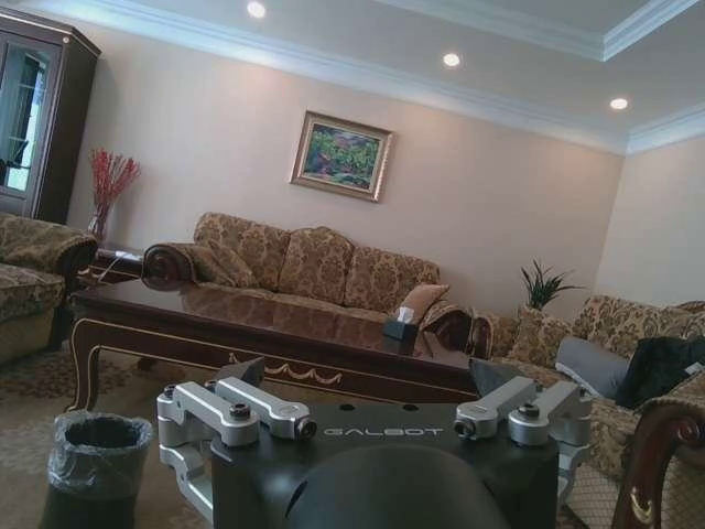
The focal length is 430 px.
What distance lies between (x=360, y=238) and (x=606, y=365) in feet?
7.258

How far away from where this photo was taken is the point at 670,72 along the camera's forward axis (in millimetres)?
2896

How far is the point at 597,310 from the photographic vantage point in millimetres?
2699

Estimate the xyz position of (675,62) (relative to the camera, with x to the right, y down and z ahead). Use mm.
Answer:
(2125, -1326, 2768)

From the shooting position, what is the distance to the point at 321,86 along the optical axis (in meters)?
3.760

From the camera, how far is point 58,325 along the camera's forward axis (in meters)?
2.302

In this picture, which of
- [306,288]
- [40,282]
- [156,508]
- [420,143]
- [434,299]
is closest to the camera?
[156,508]

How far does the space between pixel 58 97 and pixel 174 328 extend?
8.639ft

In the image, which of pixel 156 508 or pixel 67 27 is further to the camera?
pixel 67 27

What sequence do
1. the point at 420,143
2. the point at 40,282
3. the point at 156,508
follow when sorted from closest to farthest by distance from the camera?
the point at 156,508 → the point at 40,282 → the point at 420,143

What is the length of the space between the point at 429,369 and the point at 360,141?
2.557 m

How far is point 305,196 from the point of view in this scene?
379.7 cm

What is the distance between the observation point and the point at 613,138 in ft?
13.046

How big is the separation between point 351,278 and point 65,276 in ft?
6.519

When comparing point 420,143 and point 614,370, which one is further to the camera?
point 420,143

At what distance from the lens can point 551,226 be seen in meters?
3.969

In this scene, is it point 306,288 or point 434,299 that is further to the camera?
point 306,288

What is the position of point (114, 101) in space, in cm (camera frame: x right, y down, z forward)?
(-198.1, -140.5, 363.4)

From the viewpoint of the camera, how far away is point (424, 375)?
1.760m

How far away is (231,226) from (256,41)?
1639 millimetres

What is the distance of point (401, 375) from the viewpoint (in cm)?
175.6

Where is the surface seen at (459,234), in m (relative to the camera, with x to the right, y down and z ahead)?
(1.020, -0.299, 3.908)

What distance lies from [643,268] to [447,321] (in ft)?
6.088
